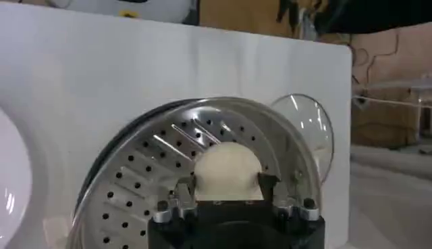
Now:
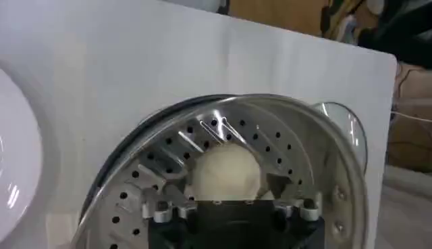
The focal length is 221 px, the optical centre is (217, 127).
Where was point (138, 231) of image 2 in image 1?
[126, 224]
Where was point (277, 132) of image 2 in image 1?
[242, 128]
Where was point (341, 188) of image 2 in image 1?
[299, 169]
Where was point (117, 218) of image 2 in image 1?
[107, 214]
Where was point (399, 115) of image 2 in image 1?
[368, 99]
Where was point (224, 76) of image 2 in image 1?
[194, 80]
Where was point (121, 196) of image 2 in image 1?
[108, 195]
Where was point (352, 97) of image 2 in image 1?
[314, 88]
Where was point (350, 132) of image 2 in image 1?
[317, 119]
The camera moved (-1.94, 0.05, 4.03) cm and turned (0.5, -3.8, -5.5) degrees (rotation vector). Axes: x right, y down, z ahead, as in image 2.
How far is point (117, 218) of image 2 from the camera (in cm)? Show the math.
Same point in image 1: (107, 214)
Lens distortion: small
Corrected for the turn = (107, 214) rotated by (-0.5, 3.8, 5.5) degrees = (117, 204)
Parallax in y = 204 − 218 = -14 px
Pixels from centre = 204 − 127 = 77 px
Depth = (focal length × move down − pixels from centre × move ahead) ÷ parallax = (221 × 0.05 − 77 × 4.03) ÷ (-14) = (11.05 − 310.31) ÷ (-14) = -299.26 ÷ (-14) = 21.4 cm
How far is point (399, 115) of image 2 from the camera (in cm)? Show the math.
Same point in image 1: (368, 99)
Lens distortion: small
Corrected for the turn = (368, 99) rotated by (-0.5, 3.8, 5.5) degrees = (392, 116)
Parallax in x = 392 − 399 = -7 px, too small to triangulate
Depth by eye ≈ 164.9 cm
